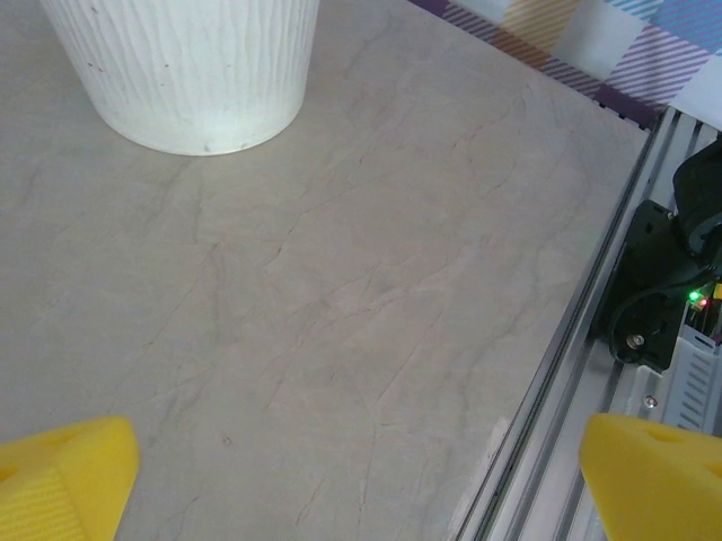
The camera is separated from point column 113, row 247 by 36.1 centimetres.
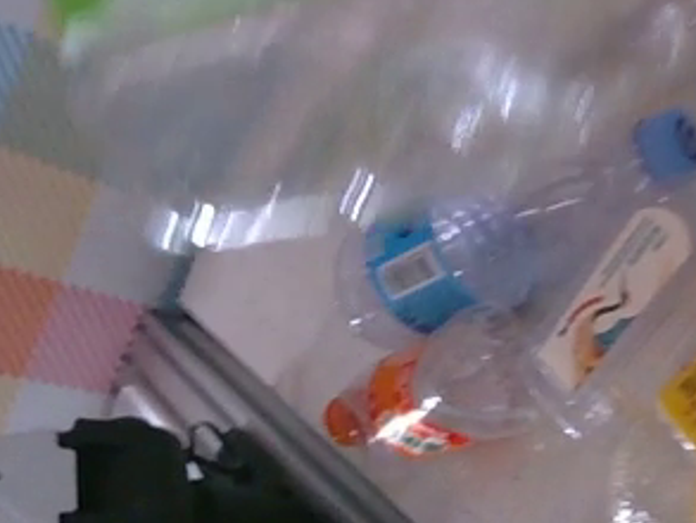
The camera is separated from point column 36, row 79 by 72.5 centimetres.
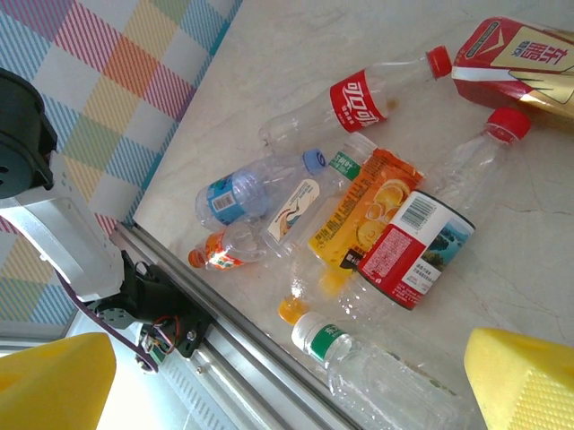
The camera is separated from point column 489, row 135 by 30.3 centimetres.
